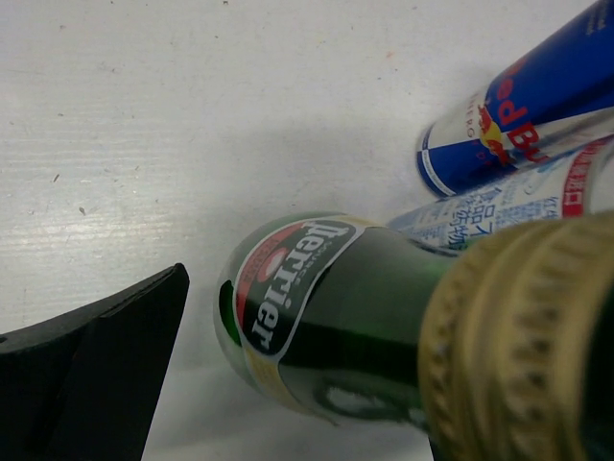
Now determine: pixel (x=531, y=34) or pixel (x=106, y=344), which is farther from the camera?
pixel (x=531, y=34)

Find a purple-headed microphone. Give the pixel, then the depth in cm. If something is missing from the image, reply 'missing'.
missing

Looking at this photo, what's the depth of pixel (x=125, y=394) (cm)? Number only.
10.1

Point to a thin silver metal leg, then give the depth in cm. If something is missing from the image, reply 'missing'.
missing

